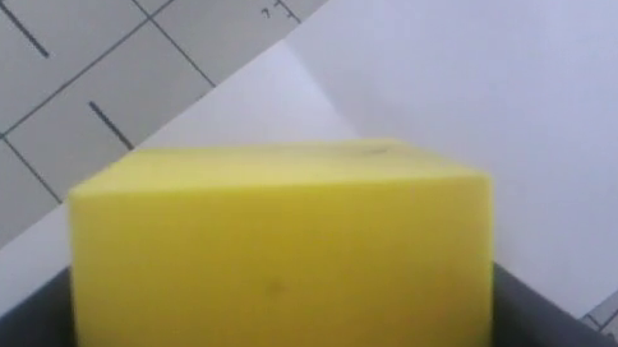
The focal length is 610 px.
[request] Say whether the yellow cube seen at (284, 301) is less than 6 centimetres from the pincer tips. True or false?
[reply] True
